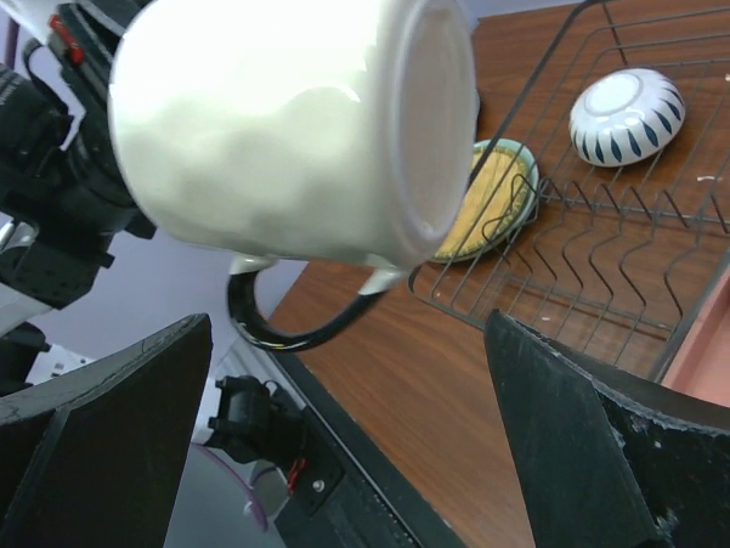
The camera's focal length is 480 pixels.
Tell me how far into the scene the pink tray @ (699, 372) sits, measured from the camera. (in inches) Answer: 14.6 inches.
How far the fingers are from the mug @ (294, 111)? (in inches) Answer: 2.7 inches.
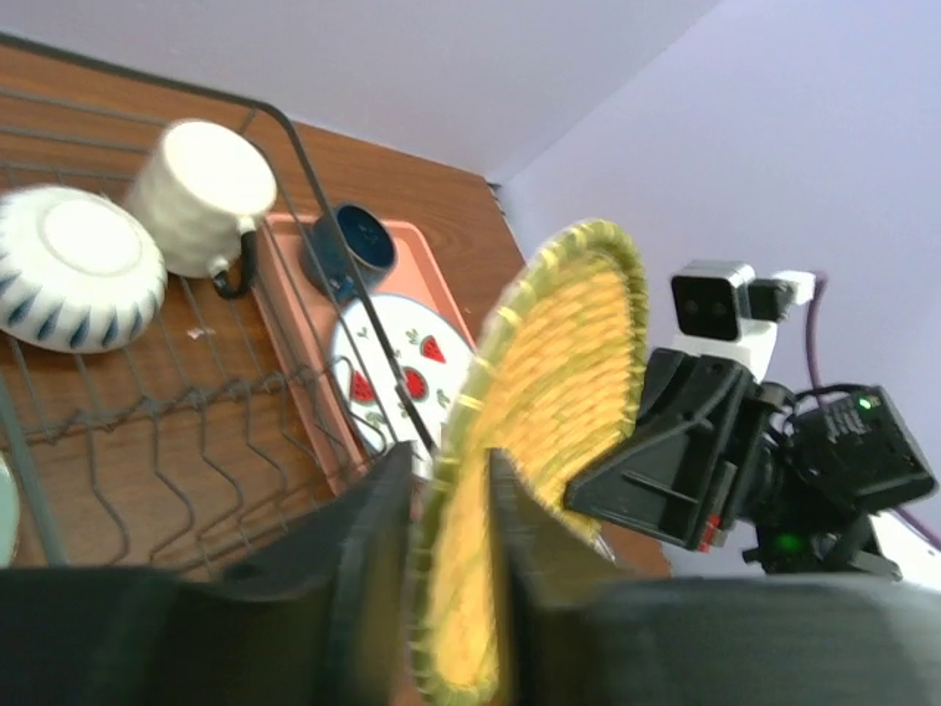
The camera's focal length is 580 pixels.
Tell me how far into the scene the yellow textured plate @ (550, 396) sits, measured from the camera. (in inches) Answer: 8.9 inches.
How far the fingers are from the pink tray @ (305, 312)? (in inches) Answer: 14.6 inches.
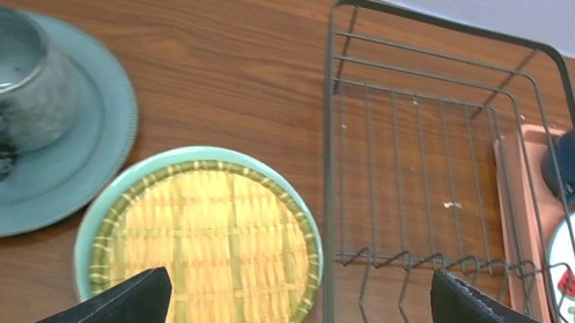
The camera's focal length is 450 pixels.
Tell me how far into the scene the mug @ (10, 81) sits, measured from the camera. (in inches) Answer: 12.7 inches.
